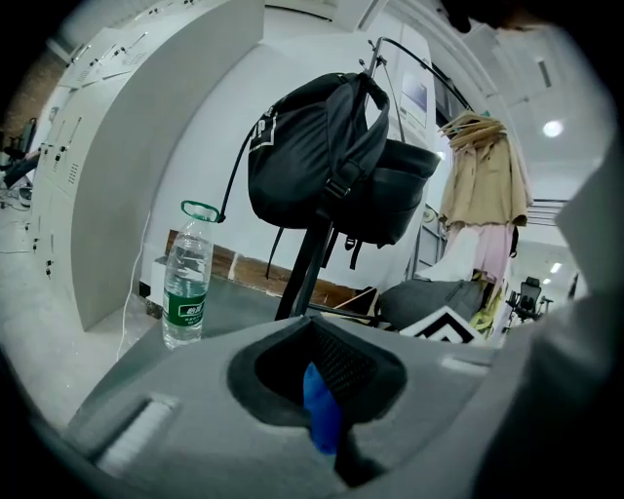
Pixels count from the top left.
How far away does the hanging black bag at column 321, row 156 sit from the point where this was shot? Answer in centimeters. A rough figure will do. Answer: 21 cm
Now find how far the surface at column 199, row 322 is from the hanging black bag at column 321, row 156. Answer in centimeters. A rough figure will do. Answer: 40 cm
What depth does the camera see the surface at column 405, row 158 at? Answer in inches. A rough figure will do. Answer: 9 in
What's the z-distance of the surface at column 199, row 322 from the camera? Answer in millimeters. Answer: 248 mm
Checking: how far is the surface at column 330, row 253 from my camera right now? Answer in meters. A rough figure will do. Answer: 0.49 m
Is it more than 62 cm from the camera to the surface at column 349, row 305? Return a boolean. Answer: true
